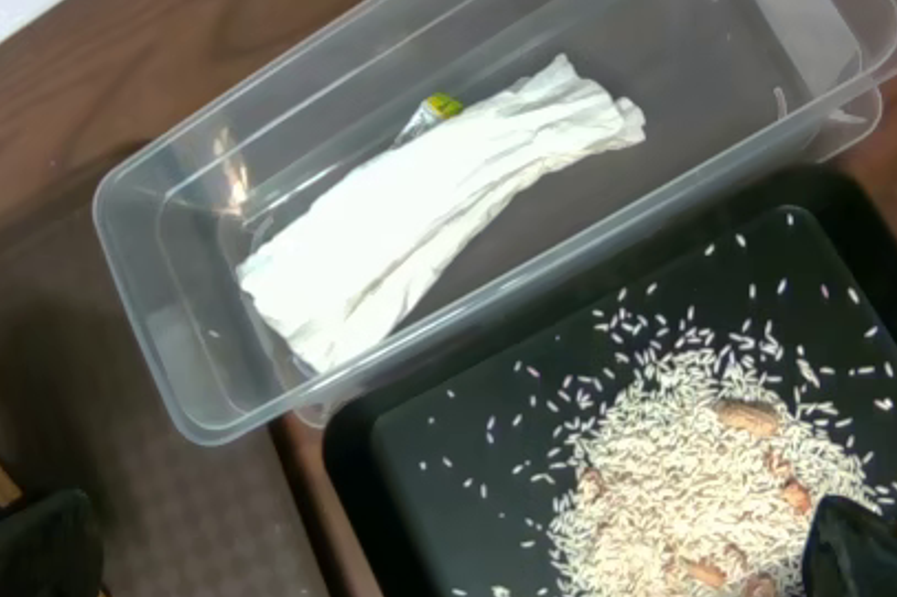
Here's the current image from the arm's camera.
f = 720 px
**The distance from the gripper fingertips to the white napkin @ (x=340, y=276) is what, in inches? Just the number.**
10.4

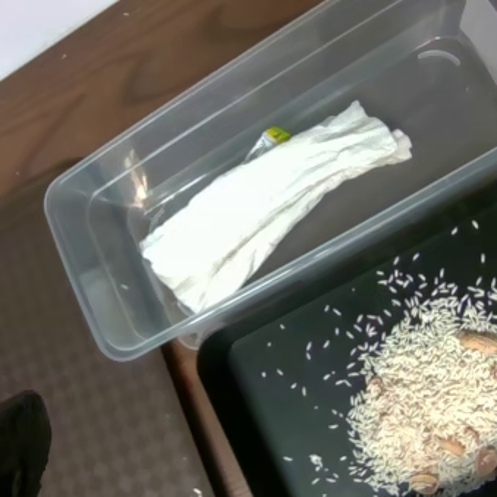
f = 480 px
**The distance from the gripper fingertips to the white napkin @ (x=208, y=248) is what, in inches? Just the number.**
10.4

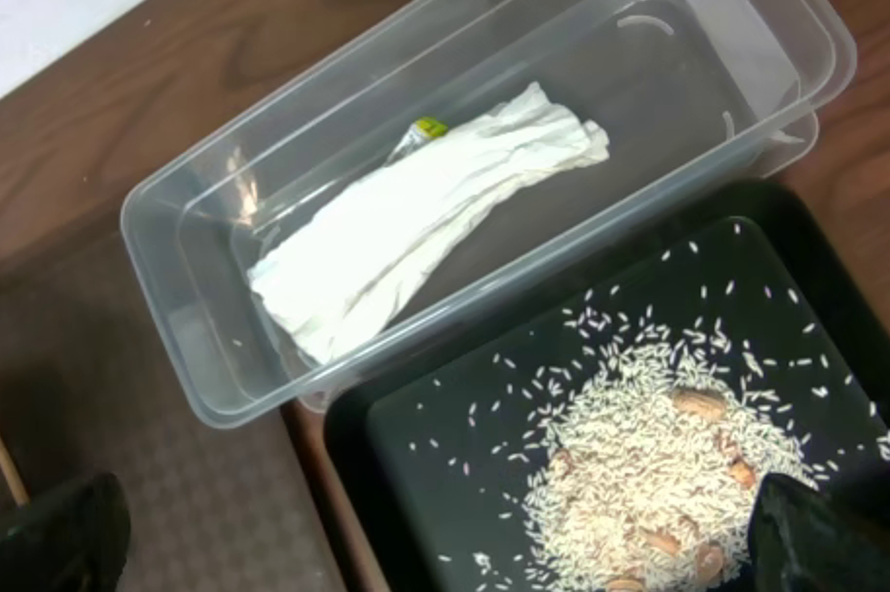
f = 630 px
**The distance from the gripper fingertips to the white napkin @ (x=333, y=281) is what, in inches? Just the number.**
10.4

